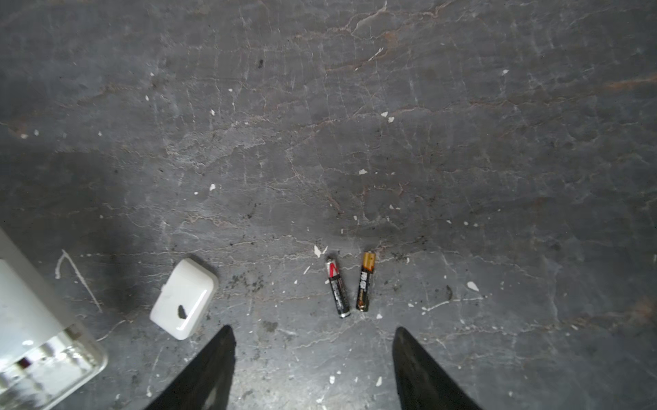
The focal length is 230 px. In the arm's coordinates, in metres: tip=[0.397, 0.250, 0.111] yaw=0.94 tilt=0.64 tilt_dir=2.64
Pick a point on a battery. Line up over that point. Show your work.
Battery: pixel (336, 284)
Going straight down, the gripper lands at: (324, 290)
Offset right in the picture ≈ 0.011 m
Offset up in the picture ≈ 0.007 m
Picture right, in the arm's axes = (cos(yaw), sin(yaw)) = (cos(0.94), sin(0.94)) = (0.590, 0.808)
Picture up, in the arm's axes = (-sin(yaw), cos(yaw)) = (-0.808, 0.590)
Move = offset right · picture right + offset up · picture up = 0.011 · (0.590, 0.808) + 0.007 · (-0.808, 0.590) = (0.001, 0.013) m
New position = tip + move = (0.397, 0.250) + (0.001, 0.013) = (0.398, 0.263) m
Distance to move = √(0.001² + 0.013²) = 0.013 m
Lined up before moving (within 0.02 m)? 0.013 < 0.02, so yes
